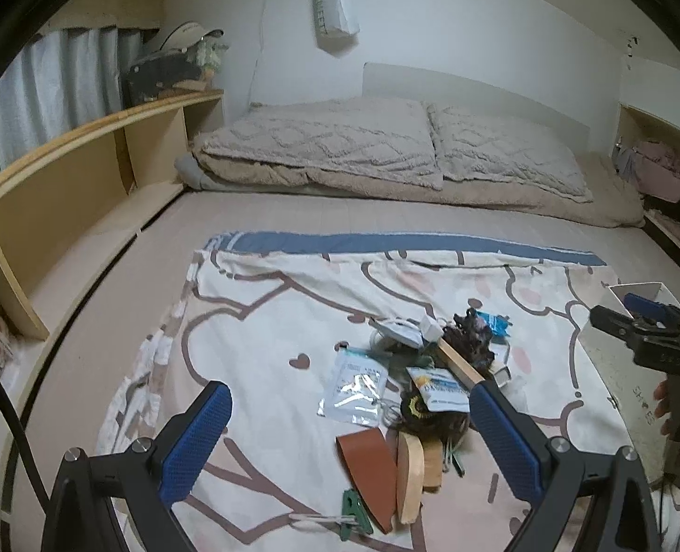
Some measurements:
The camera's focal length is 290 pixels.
What is the distance between the camera and the point at (309, 307)?
=> about 409 mm
Give me the depth of the point at (448, 437).
=> about 245 mm
Is the point at (462, 174) nearer than 300 mm to the camera or not? (Y/N)
=> N
Calculate the distance from the point at (235, 267) to the point at (360, 164).
=> about 481 mm
what is distance of the point at (360, 164) to the camera
=> about 756 mm
The point at (183, 244) is how far from the camera?
=> about 544 mm
